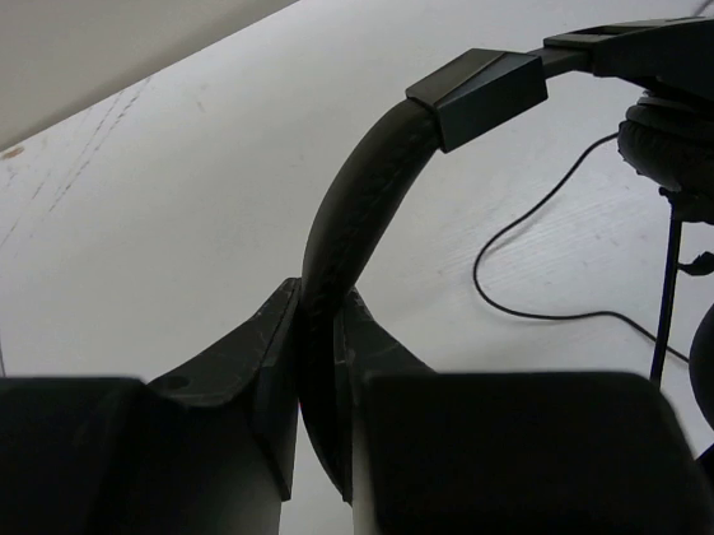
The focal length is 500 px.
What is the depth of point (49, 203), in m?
0.549
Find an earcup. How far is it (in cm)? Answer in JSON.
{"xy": [687, 147], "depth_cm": 11.6}
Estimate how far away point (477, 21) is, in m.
0.487
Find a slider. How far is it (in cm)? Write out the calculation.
Pixel: (479, 94)
Endpoints: (433, 115), (540, 57)
Apparent span = √((540 − 433)² + (115 − 57)²) = 122 px
Real span ≈ 2.4 cm
Depth = focal length × real span / apparent span = 500 × 2.4 / 122 = 9.8 cm
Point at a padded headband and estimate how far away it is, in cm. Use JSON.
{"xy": [371, 184], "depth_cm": 10.6}
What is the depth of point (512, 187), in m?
0.444
